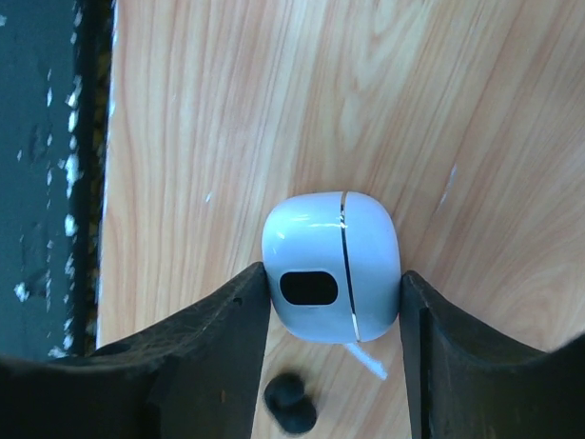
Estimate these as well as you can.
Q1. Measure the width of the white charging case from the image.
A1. 4 cm

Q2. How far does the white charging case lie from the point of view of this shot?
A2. 12 cm

